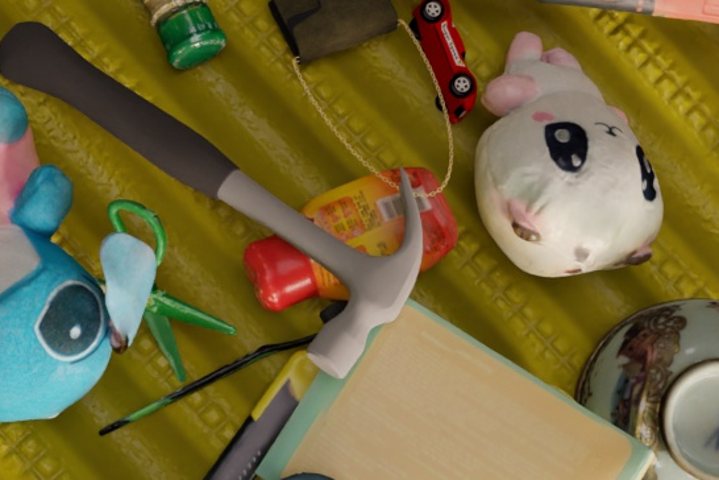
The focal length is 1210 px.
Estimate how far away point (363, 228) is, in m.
0.752
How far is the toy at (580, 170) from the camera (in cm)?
79.0
